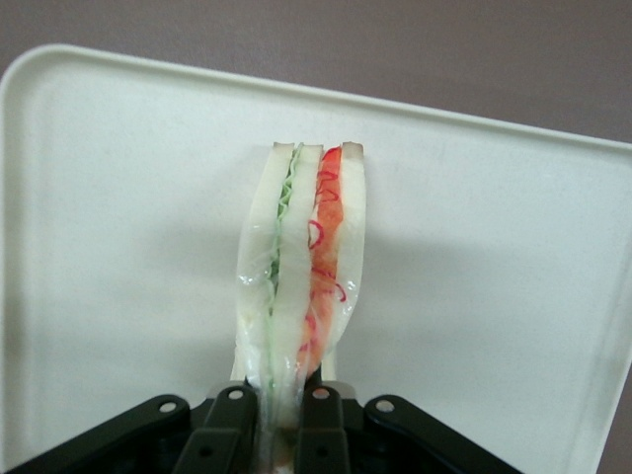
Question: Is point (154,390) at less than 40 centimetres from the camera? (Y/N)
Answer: Y

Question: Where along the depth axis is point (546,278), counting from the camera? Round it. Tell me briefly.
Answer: Roughly 24 centimetres.

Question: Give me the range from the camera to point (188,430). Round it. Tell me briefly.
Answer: About 11 centimetres from the camera.

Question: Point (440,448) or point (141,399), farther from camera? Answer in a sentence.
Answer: I'd go with point (141,399).

